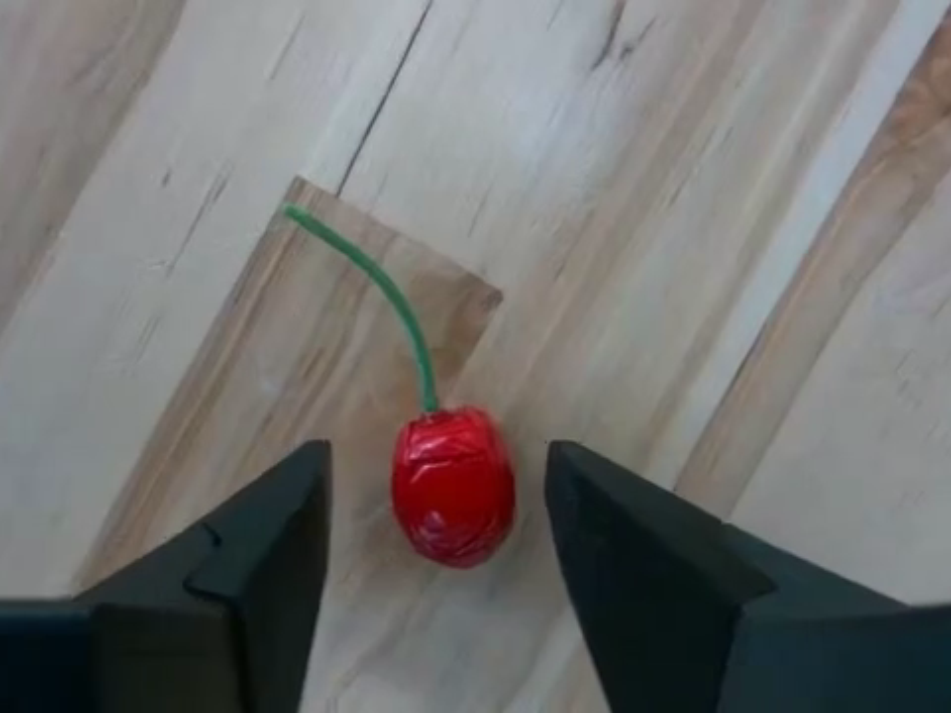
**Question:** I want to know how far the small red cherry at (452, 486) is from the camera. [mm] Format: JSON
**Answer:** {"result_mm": 106}

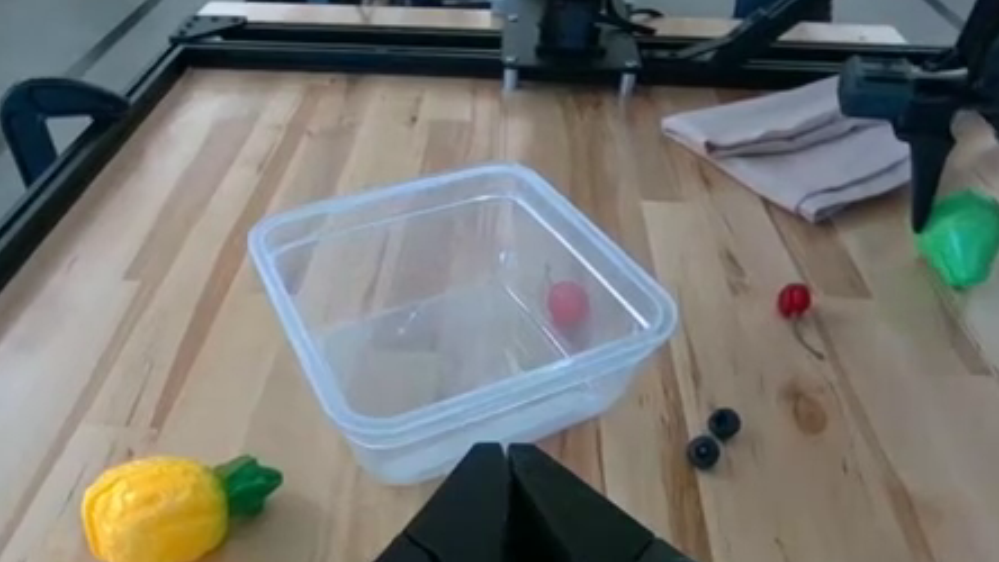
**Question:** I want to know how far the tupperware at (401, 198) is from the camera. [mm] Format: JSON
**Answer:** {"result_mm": 413}

